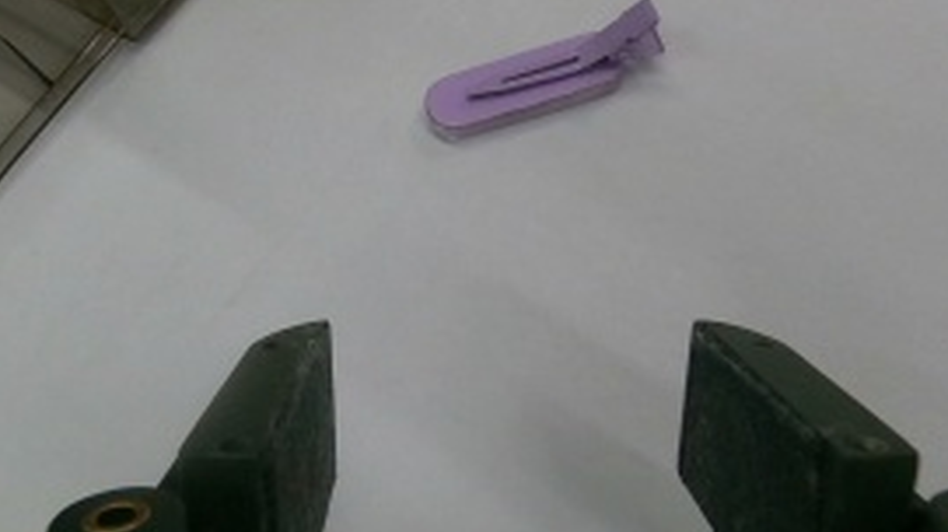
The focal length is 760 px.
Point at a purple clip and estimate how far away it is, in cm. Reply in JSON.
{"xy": [568, 71], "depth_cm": 16.6}
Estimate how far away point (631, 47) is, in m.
0.16
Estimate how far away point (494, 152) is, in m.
0.17
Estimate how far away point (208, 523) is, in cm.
7.1
